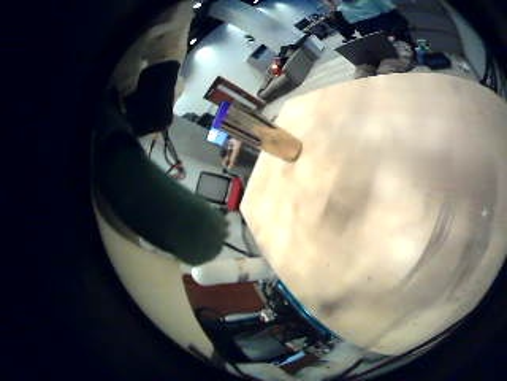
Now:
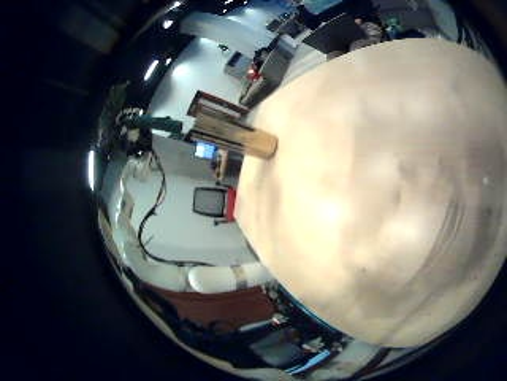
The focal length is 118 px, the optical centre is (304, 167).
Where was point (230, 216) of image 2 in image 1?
[234, 206]
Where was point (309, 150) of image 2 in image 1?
[334, 163]
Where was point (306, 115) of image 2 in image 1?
[334, 128]
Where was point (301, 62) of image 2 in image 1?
[326, 66]
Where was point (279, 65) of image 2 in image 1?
[303, 65]
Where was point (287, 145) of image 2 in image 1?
[311, 152]
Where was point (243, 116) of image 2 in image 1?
[259, 109]
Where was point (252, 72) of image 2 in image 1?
[276, 67]
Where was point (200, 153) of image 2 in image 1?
[212, 138]
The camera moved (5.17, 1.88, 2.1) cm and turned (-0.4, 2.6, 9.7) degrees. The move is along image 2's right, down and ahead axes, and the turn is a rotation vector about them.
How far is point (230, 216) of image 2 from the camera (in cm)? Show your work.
Same point in image 1: (234, 206)
Lens distortion: too large to triangulate
Depth ≈ 148.7 cm
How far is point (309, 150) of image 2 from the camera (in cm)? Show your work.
Same point in image 1: (334, 163)
Lens distortion: small
Without the rotation = (334, 163) rotated by (0.4, -2.6, -9.7) degrees = (327, 158)
Shift in x = 327 - 309 = 18 px
Pixels from centre = 327 - 304 = 23 px
Depth = (focal length × move right - pixels from centre × move ahead) / shift = (118 × 5.17 - 23 × 2.1) / 18 = (610.06 - 48.3) / 18 = 561.76 / 18 = 31.2 cm
